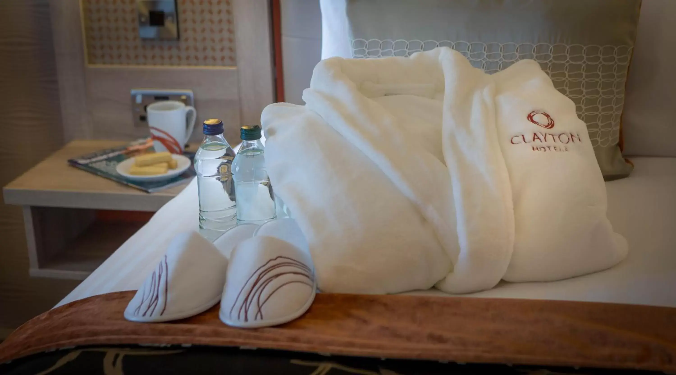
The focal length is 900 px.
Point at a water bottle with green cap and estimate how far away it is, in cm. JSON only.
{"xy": [252, 180], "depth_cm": 156.0}
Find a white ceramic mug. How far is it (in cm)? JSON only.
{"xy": [170, 125], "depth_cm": 191.6}
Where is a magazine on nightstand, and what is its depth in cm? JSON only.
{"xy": [122, 154], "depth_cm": 198.0}
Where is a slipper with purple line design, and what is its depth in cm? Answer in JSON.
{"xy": [269, 278], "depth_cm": 120.8}
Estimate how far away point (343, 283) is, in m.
1.26
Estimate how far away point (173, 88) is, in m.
2.03
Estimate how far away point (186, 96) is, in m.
2.02
